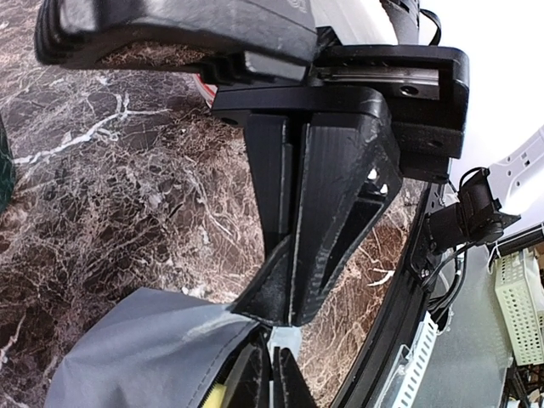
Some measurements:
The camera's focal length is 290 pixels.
Prompt: the camera and point <348, 292> less than 8 in apart?
1: No 2: Yes
Response: 1

Prompt: Determine whether point <225, 149> is located at a distance greater than 6 in from the camera.
1: No 2: Yes
Response: 2

Prompt: Report the depth value at point <456, 371>.
1: 22.3 in 2: 13.3 in 3: 37.3 in
Response: 2

Prompt: What's the distance to point <391, 344> from the camera position?
1: 16.9 in 2: 11.5 in
Response: 2

Prompt: Distance of point <269, 245> from the lens?
1: 4.2 in 2: 0.4 in 3: 0.9 in 4: 2.0 in
Response: 1

Prompt: Quick sanity check: point <273, 267> more than 3 in out from the camera?
1: Yes 2: No
Response: 1

Prompt: If you measured straight from point <273, 267> to point <348, 292> with a ruler, what would you get?
1: 4.7 in 2: 16.1 in 3: 8.7 in 4: 29.8 in
Response: 3

